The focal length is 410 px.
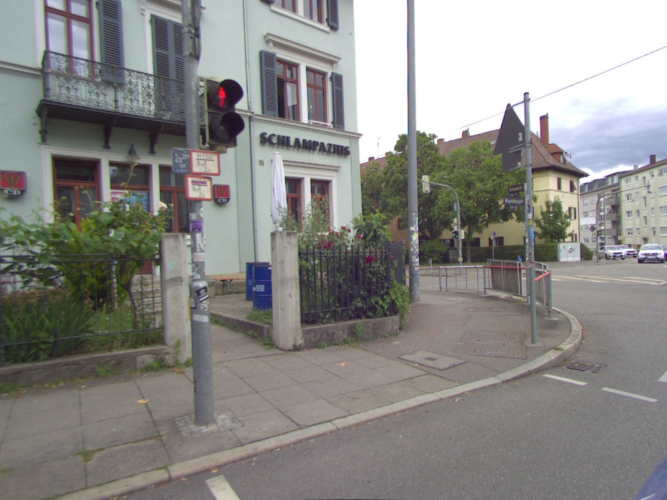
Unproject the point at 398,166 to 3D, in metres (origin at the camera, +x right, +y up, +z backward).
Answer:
(6.82, 8.35, -42.56)

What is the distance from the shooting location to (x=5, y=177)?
330 inches

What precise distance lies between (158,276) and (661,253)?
36.5 m

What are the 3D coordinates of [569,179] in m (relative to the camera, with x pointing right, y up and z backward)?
(25.74, 7.34, -43.85)

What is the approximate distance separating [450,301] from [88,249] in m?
9.17

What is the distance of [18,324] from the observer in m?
4.51

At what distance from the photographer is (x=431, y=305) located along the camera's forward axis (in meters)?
10.9

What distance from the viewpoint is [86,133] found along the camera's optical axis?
939cm

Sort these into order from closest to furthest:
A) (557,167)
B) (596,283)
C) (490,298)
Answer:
(490,298) → (596,283) → (557,167)

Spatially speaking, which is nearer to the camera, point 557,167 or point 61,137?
point 61,137

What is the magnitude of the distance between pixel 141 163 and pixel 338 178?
245 inches

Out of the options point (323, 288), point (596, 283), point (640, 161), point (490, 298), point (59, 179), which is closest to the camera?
point (323, 288)

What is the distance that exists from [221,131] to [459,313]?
7132mm

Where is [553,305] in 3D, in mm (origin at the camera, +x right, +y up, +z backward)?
(5549, -1354, -10200)

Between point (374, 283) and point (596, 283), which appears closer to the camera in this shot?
point (374, 283)

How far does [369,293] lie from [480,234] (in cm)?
4251

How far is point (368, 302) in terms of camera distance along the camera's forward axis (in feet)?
23.2

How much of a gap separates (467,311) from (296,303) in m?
5.07

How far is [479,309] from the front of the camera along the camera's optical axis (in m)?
9.74

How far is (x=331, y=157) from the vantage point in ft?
45.9

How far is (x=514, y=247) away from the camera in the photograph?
1576 inches

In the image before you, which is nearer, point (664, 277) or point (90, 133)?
point (90, 133)

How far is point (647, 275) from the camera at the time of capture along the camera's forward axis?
58.2 ft
